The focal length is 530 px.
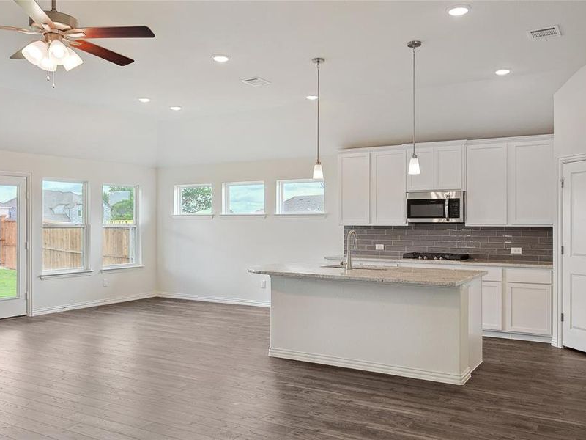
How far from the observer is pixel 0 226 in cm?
741

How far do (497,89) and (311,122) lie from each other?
252 cm

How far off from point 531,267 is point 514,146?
151cm

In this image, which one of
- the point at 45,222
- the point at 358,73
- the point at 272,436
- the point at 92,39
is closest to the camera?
the point at 272,436

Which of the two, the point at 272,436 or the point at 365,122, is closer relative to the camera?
the point at 272,436

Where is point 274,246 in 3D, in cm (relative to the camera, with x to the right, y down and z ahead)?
(-31, 43, 877)

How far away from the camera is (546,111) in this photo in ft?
20.8

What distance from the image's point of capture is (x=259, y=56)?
16.7 ft

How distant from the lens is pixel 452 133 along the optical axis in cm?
707

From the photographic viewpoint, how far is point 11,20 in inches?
167

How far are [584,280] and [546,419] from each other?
2365 mm

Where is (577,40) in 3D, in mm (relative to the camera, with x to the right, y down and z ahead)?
(2507, -1578, 4683)

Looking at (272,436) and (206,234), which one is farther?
(206,234)

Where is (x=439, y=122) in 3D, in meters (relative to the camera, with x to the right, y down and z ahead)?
(1.91, -1.27, 6.89)

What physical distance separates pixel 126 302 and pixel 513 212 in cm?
638

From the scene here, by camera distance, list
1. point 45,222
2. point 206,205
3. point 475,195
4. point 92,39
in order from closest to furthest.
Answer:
point 92,39, point 475,195, point 45,222, point 206,205

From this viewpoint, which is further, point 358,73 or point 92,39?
point 358,73

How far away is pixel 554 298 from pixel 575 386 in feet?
5.58

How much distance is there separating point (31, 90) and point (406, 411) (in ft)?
19.1

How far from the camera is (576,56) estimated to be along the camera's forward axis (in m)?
5.12

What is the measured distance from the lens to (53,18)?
3363 mm

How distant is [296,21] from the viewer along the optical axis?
4239 mm

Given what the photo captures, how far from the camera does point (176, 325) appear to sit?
7.10 meters
